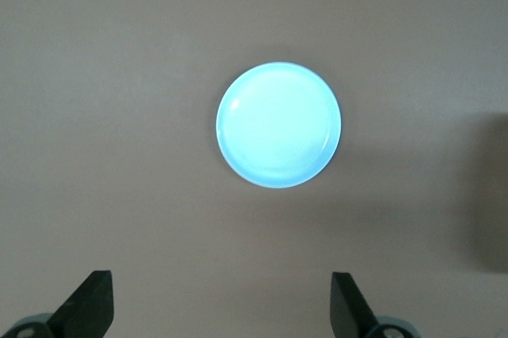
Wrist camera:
**With depth held fixed, what translation aligns the gripper with the light blue plate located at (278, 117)? (in metres) Round it. Leave out the unit. Use signs: + is right and down.**
0.06, -0.08

**how far is the light blue plate in front of gripper along the direction its pointing
(in metres) Round it. Leave out the unit.**
0.41

